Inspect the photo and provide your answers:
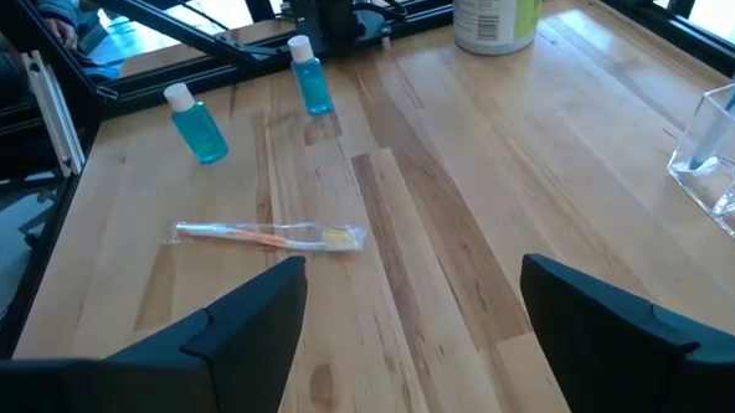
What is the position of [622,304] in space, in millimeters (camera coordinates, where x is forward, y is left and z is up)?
(72, -47, -18)

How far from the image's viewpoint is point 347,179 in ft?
1.331

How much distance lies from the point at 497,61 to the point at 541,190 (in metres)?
0.219

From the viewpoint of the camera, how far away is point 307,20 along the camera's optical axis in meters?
0.603

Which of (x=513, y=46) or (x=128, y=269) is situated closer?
(x=128, y=269)

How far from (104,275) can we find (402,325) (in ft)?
0.931

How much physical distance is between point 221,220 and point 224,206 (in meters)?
0.018

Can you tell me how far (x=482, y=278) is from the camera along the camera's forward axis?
1.010 feet

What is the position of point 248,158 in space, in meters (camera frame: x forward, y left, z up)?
(0.456, 0.133, 0.055)

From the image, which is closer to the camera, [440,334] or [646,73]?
[440,334]

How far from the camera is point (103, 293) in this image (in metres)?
0.367

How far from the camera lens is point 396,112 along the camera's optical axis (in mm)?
462

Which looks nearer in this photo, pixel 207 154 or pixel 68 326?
pixel 68 326

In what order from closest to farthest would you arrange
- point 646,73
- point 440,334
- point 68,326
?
point 440,334, point 68,326, point 646,73

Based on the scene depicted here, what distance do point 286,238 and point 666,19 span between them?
0.517m

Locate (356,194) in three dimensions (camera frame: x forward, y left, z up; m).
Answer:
(0.389, 0.010, 0.012)

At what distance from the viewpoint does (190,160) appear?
47.2 cm

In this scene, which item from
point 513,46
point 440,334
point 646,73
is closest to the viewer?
point 440,334

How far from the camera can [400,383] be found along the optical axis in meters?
0.270

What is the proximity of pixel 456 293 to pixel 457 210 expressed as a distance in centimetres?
8.1

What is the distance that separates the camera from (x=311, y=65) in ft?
1.452

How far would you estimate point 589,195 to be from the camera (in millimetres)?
338

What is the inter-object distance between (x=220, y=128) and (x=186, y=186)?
0.099 metres
